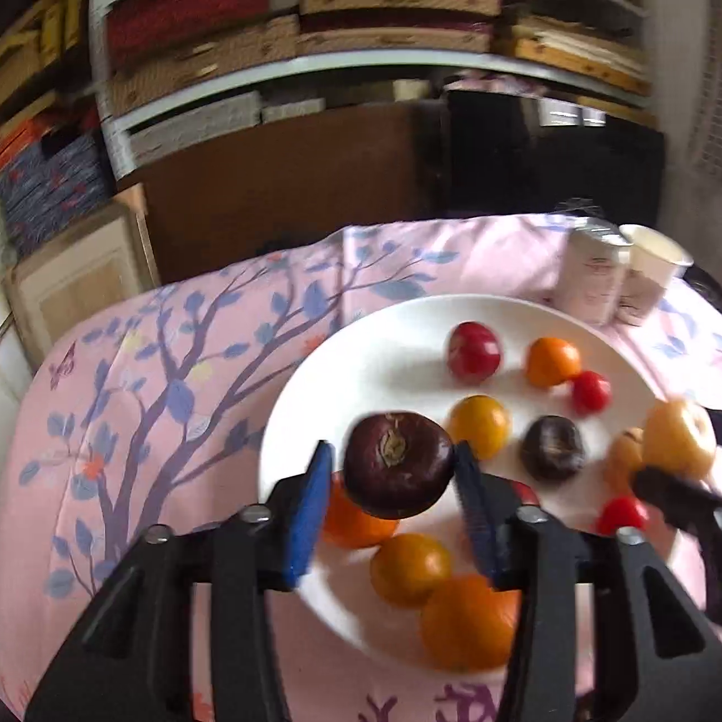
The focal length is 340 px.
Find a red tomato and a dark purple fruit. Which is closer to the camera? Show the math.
Red tomato: at (472, 352), depth ≈ 21.3 cm
Dark purple fruit: at (398, 455), depth ≈ 11.0 cm
Comparison: 11.0 < 21.3
Answer: dark purple fruit
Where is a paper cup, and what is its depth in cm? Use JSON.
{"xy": [657, 259], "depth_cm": 21.8}
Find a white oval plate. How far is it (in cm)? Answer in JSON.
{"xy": [383, 362], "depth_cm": 24.3}
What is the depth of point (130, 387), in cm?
25.0
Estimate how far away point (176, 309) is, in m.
0.323
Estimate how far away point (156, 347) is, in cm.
28.6
